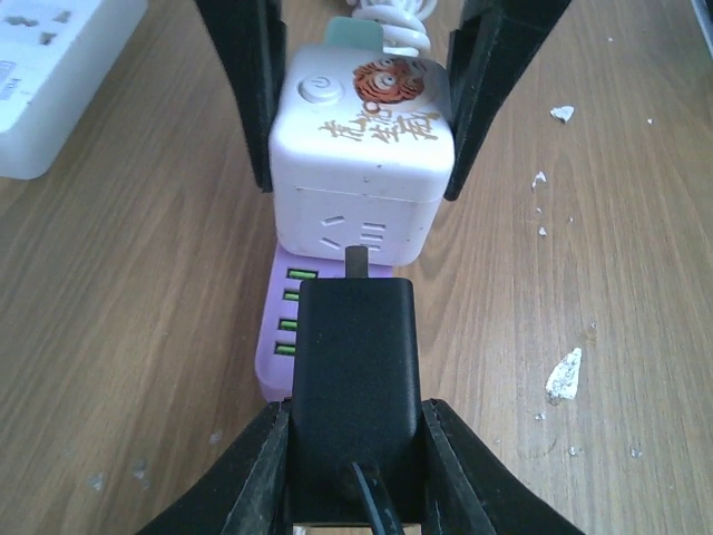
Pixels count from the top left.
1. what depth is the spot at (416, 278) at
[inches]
The spot at (416, 278) sits about 8.4 in away.
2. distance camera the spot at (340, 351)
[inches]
The spot at (340, 351) sits about 3.5 in away.
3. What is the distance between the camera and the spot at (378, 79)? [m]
It's roughly 0.144 m from the lens.
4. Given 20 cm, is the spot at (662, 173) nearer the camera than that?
No.
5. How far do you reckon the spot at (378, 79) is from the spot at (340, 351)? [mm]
I get 97 mm.
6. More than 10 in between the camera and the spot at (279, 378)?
No.
